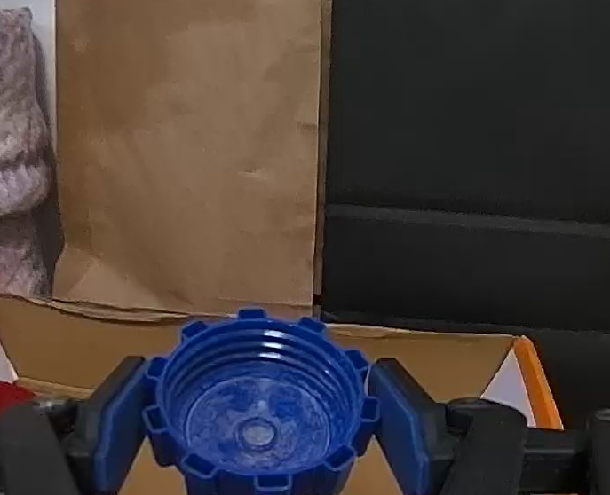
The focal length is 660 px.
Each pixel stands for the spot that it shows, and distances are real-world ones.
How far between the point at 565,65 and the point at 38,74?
0.383m

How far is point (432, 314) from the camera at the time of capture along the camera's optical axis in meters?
0.366

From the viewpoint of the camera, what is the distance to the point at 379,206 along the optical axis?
356mm

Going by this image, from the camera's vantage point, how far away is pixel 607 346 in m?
0.350

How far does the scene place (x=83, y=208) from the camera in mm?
457

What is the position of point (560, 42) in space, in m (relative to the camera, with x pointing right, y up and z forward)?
(0.133, 0.104, 0.312)

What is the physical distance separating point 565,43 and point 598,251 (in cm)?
11.3

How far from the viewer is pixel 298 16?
382mm

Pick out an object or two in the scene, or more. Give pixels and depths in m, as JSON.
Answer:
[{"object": "dark blue ridged cap", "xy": [257, 411], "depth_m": 0.138}]

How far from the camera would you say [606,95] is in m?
0.313

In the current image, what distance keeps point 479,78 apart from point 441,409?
25.5 cm

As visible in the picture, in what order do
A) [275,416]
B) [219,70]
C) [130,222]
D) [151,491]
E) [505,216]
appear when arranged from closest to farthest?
[275,416]
[151,491]
[505,216]
[219,70]
[130,222]

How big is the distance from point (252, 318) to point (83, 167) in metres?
0.344

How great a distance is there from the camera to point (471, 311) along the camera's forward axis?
362 mm

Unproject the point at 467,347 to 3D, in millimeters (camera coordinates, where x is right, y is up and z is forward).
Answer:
(85, -52, 336)

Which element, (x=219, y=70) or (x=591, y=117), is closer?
(x=591, y=117)

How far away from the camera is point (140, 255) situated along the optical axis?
0.438 metres

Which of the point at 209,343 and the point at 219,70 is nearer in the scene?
the point at 209,343
